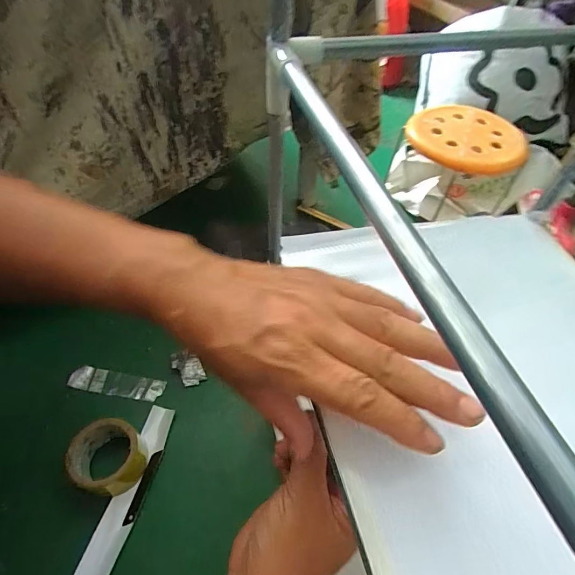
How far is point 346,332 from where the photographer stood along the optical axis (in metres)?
0.20

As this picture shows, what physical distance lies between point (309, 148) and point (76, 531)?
2.647 ft

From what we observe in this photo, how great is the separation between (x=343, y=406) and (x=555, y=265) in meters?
0.25

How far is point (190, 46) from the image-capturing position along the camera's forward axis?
51.6cm

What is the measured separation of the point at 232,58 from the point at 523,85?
731 millimetres

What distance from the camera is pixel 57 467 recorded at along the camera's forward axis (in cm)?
61.5

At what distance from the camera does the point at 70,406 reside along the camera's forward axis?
642mm

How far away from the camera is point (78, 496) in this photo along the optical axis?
0.61 metres

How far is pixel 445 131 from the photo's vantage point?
74.9cm

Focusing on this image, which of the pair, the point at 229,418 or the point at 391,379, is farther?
the point at 229,418

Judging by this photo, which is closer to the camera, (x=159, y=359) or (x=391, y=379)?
(x=391, y=379)

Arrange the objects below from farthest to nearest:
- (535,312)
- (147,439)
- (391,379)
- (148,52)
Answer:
(147,439) → (148,52) → (535,312) → (391,379)

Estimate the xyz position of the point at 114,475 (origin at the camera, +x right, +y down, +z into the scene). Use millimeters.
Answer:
(-236, 257, 505)

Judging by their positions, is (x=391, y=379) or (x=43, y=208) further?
(x=43, y=208)

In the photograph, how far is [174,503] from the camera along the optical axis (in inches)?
21.18

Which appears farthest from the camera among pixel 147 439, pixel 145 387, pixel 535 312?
pixel 145 387

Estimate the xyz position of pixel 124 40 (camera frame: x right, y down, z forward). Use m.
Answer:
(-0.205, -0.310, 0.465)

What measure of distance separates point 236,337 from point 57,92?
0.47 m

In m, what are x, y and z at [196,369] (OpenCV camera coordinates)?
(-0.163, 0.147, 0.660)

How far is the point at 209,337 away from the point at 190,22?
0.48 m

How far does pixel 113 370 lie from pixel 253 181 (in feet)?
1.96

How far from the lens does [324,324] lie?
204 mm

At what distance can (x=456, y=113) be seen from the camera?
78.2 cm
